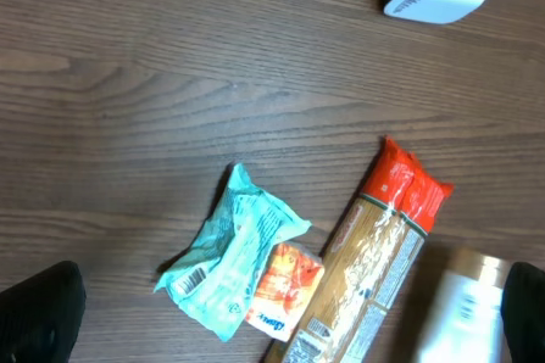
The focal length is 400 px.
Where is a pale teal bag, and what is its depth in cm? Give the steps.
Location: (210, 279)
Edge pixels: (188, 314), (271, 196)
Apparent span = sqrt((271 - 188)^2 + (314 - 196)^2) = 144 px
True span: about 12.0 cm
Distance = focal length * true span / apparent span = 400 * 12.0 / 144 = 33.3 cm
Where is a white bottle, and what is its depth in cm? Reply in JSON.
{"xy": [460, 339], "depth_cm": 36.7}
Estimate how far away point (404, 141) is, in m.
0.413
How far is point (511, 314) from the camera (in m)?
0.087
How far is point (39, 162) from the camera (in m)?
0.311
